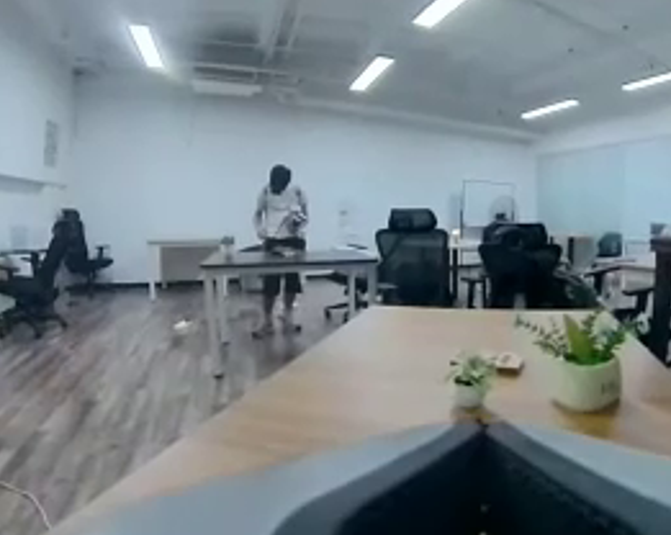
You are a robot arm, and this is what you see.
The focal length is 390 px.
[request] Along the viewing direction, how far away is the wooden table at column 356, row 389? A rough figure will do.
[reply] about 0.7 meters
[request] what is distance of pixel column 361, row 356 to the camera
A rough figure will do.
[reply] about 0.9 meters
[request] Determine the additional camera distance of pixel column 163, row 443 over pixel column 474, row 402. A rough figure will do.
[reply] about 1.4 meters
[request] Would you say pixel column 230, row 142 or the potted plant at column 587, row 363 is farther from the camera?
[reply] pixel column 230, row 142
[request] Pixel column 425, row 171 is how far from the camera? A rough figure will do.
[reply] about 5.8 meters
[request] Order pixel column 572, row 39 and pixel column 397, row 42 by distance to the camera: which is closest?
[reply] pixel column 572, row 39
